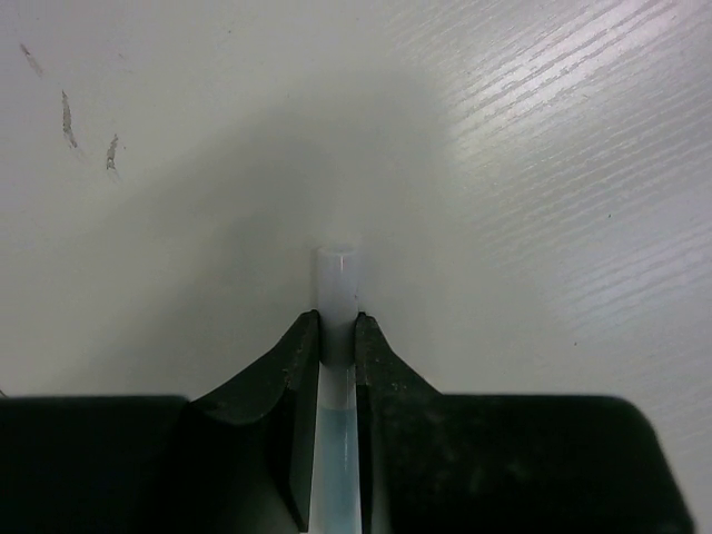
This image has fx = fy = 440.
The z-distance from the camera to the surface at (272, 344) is 16 centimetres.
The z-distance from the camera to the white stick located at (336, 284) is 14 centimetres.
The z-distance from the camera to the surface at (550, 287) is 14 centimetres.
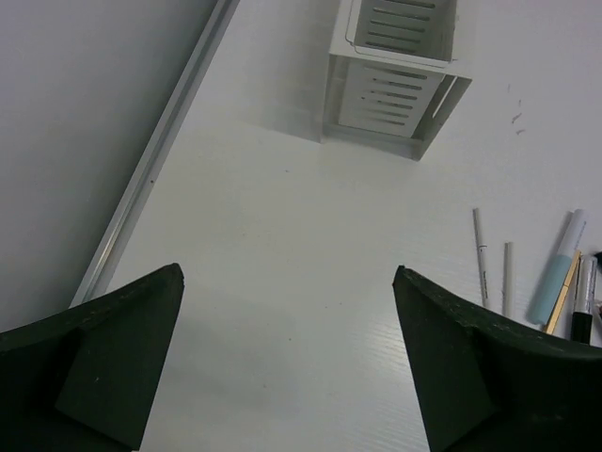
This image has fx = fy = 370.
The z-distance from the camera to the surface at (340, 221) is 37 centimetres.
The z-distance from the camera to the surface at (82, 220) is 42 centimetres.
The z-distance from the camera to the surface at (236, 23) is 45 centimetres.
